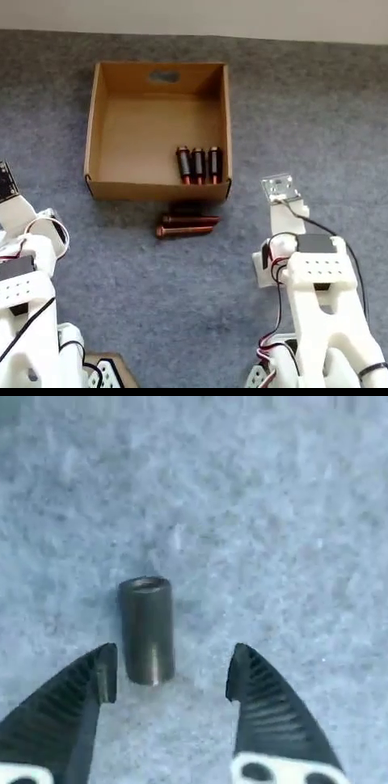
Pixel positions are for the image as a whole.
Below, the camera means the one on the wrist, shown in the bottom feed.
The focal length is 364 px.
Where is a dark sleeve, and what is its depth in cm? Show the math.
Position in the image: (146, 630)
Opposite edges: (144, 576), (147, 684)
Size in the image = √((147 - 144)² + (684 - 576)²) = 108 px
Actual size ≈ 3.8 cm
Distance = focal length · actual size / size in the image = 364 · 3.8 / 108 = 12.8 cm
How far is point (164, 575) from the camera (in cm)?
13.3
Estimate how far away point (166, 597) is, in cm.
12.6
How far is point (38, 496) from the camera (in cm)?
12.5
